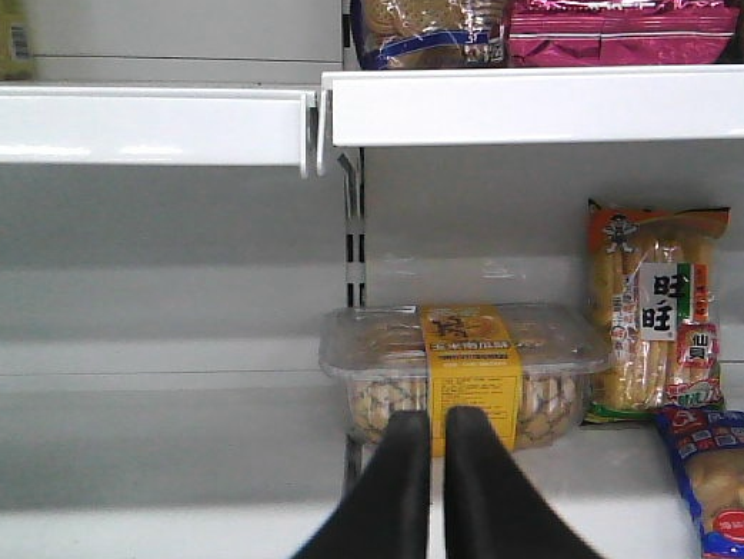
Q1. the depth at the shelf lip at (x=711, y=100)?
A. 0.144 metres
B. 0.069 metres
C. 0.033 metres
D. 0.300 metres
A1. D.

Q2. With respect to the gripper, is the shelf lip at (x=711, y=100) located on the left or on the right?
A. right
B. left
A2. A.

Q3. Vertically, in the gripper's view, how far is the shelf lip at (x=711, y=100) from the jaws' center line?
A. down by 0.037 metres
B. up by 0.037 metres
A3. B.

